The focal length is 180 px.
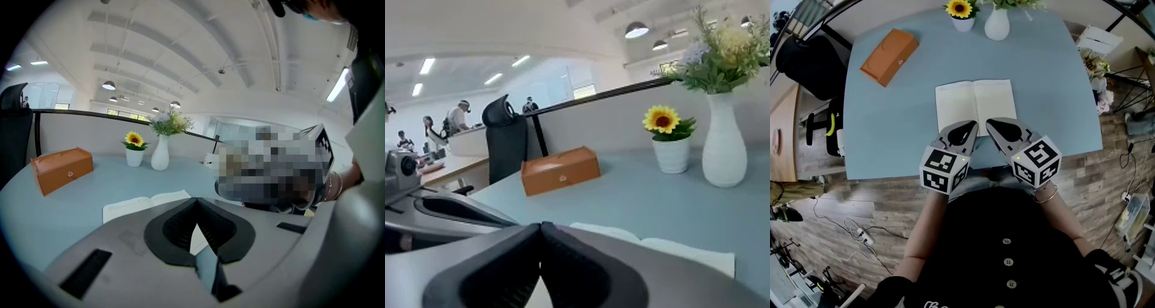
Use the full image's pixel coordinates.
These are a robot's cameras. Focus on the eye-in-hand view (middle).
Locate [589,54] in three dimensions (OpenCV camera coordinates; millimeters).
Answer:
(373, -2585, 4485)

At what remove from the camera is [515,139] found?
96.2cm

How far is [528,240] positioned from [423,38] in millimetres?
2880

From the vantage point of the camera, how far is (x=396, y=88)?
3086mm

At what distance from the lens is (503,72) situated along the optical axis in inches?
183.44

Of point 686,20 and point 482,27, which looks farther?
point 686,20

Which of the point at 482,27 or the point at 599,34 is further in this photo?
the point at 599,34

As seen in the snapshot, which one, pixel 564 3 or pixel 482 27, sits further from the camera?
pixel 564 3

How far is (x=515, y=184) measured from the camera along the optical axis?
67.2 centimetres

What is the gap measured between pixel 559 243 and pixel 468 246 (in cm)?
4.3

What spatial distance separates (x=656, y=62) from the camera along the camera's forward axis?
5.197 meters

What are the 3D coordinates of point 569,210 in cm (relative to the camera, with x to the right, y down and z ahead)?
(-1.7, 13.6, 44.5)

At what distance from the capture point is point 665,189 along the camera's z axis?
1.435 ft

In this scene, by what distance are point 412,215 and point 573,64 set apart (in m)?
5.668

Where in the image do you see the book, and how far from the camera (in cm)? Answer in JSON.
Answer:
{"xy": [670, 247], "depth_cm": 26.3}

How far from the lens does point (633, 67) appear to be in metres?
5.432

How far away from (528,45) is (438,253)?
12.054ft

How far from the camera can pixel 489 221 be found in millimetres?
129
